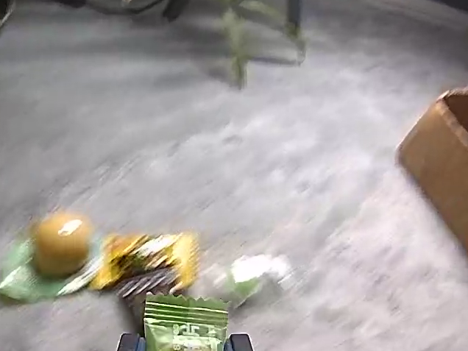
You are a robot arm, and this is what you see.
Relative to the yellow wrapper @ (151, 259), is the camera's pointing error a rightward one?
Yes
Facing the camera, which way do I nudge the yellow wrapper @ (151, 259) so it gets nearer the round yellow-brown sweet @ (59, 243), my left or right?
Right
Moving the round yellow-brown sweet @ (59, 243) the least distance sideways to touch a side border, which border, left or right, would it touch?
Left
